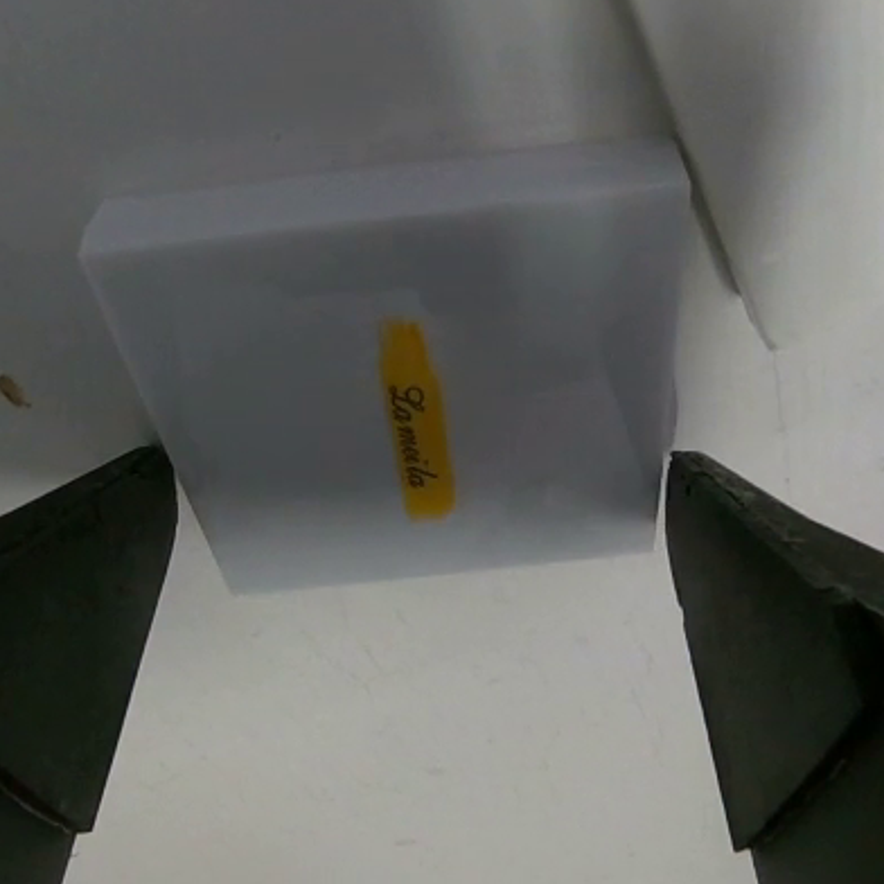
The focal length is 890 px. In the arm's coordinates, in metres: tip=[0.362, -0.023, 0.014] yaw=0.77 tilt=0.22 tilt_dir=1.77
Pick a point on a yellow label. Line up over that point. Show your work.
Yellow label: at (407, 377)
Going straight down, the gripper lands at: (415, 468)
Error right in the image ~ -0.001 m
Error up in the image ~ 0.028 m
Image right, in the arm's axes = (cos(yaw), sin(yaw)) = (cos(0.77), sin(0.77)) = (0.718, 0.696)
Image up, in the arm's axes = (-sin(yaw), cos(yaw)) = (-0.696, 0.718)
Move = error right * image right + error up * image up = -0.001 * (0.718, 0.696) + 0.028 * (-0.696, 0.718) = (-0.020, 0.019) m
Goal = tip + move = (0.362, -0.023) + (-0.020, 0.019) = (0.342, -0.004) m
Length of the move = sqrt((-0.020)**2 + 0.019**2) = 0.028 m
Lined up before the move (within 0.02 m)? 0.028 >= 0.02, so no
